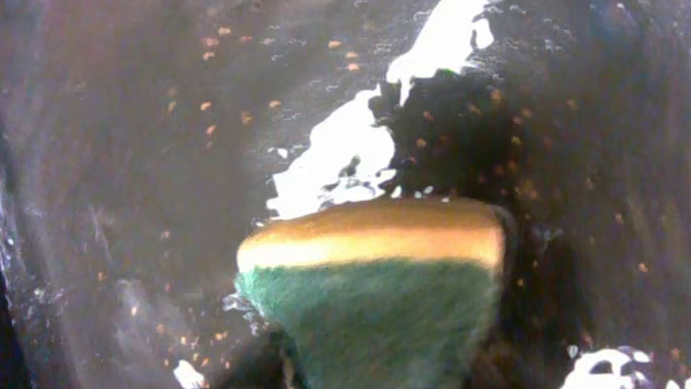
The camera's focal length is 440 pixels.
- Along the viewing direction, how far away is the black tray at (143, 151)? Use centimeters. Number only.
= 11.0
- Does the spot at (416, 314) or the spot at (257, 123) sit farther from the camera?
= spot at (257, 123)
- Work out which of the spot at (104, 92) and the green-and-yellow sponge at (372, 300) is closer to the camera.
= green-and-yellow sponge at (372, 300)
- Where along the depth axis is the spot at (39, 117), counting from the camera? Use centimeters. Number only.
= 11.4
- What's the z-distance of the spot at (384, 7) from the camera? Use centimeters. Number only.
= 9.3
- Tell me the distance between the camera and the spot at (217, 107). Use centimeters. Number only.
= 10.5
